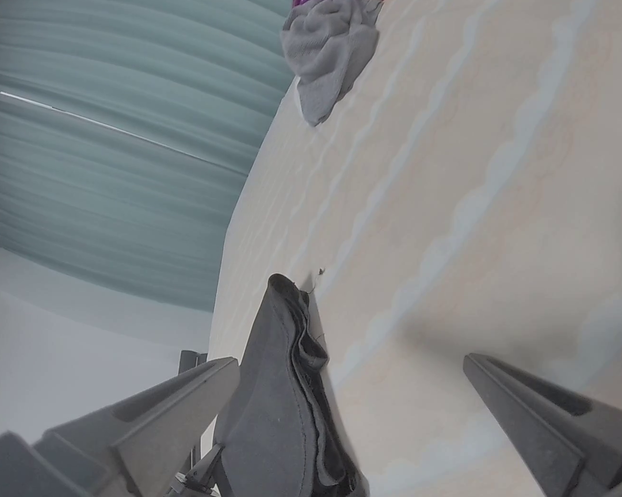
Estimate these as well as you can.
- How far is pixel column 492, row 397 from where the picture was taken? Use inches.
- 2.4 in
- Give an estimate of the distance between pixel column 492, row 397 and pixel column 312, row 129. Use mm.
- 416 mm
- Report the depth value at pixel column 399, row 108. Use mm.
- 174 mm
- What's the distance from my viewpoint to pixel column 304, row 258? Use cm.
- 26.8 cm
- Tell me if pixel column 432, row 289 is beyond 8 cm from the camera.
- yes
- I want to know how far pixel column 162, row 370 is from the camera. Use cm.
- 200.8 cm
